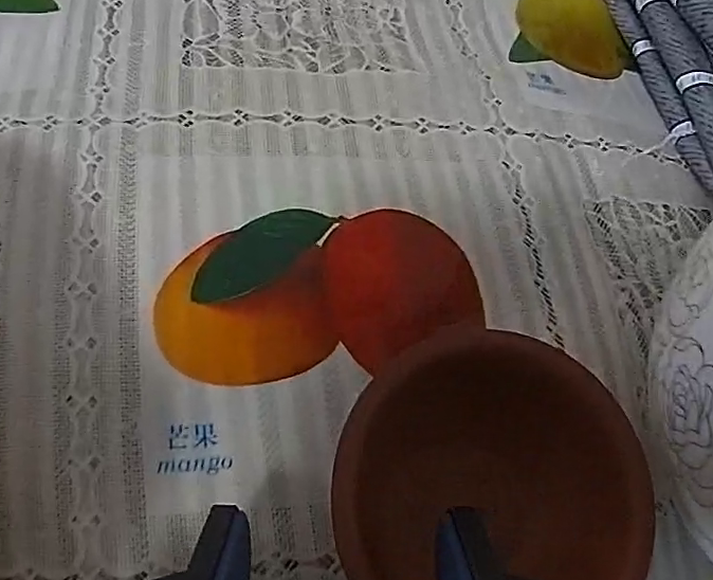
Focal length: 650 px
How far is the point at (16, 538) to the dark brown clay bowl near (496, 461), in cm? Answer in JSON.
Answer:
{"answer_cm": 10.6}
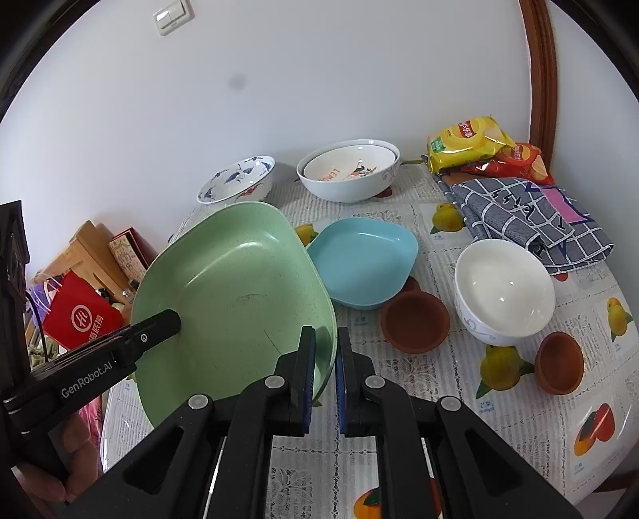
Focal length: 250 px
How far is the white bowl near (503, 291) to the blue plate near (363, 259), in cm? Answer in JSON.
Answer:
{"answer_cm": 19.0}
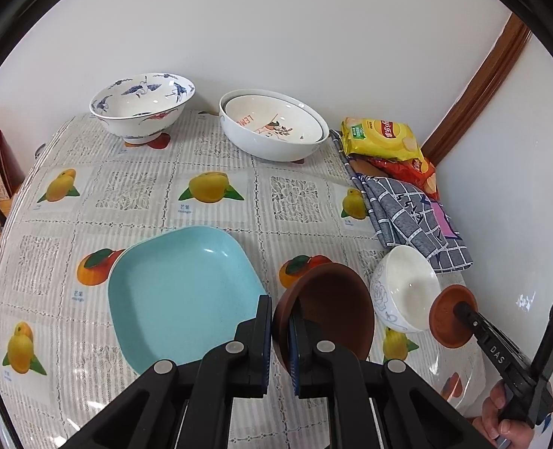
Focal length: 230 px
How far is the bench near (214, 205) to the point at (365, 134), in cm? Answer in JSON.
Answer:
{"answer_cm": 34.1}
